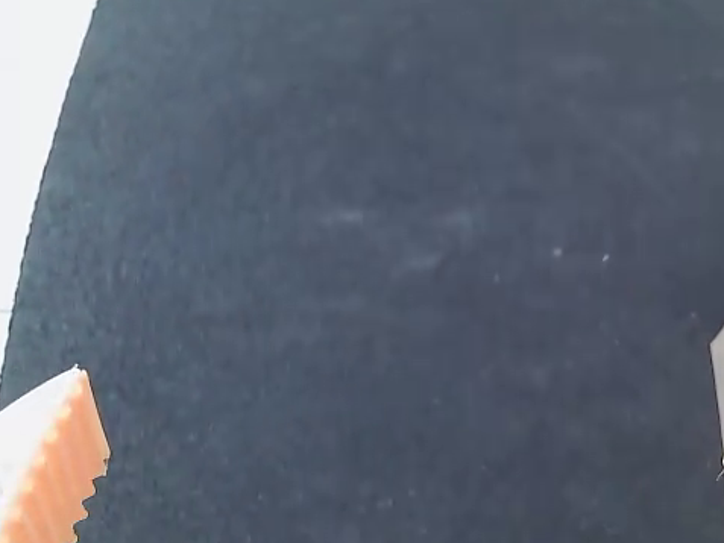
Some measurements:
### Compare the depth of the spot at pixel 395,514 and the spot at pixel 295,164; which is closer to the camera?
spot at pixel 395,514

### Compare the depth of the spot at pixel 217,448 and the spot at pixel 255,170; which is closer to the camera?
spot at pixel 217,448

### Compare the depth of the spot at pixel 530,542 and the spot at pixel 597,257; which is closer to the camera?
spot at pixel 530,542

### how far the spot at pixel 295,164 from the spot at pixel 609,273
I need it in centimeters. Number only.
17.8

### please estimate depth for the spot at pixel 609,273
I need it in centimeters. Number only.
42.0

